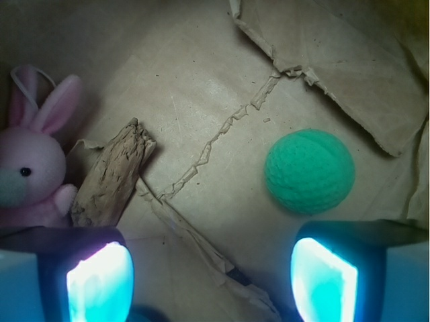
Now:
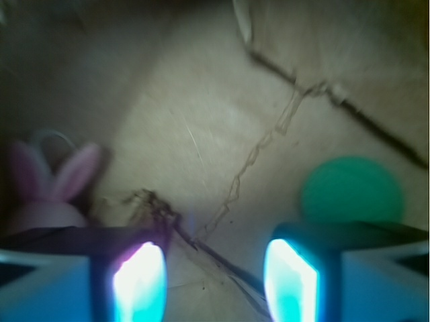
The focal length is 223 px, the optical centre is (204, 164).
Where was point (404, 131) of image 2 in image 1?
[367, 119]
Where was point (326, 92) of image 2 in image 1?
[301, 76]
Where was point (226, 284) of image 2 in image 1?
[185, 240]
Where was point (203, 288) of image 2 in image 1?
[163, 243]
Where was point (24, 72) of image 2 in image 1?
[27, 12]
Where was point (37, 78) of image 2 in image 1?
[37, 20]
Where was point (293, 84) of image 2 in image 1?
[272, 64]
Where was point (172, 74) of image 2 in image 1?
[163, 41]
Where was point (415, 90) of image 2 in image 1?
[383, 85]
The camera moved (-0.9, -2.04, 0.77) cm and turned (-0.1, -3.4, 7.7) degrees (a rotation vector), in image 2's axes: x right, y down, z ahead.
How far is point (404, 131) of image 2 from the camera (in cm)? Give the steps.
Same point in image 1: (367, 119)
Lens distortion: too large to triangulate
Estimated depth: about 10.1 cm
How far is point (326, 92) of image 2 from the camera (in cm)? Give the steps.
Same point in image 1: (301, 76)
Lens distortion: small
Without the rotation = (301, 76) rotated by (0.1, 3.4, -7.7) degrees = (304, 60)
Parallax in y = 60 - 92 = -32 px
Pixels from centre = 60 - 164 = -104 px
Depth = (focal length * move down - pixels from centre * move ahead) / parallax = (223 * (-2.04) - (-104) * 0.77) / (-32) = (-454.92 - (-80.08)) / (-32) = -374.84 / (-32) = 11.7 cm
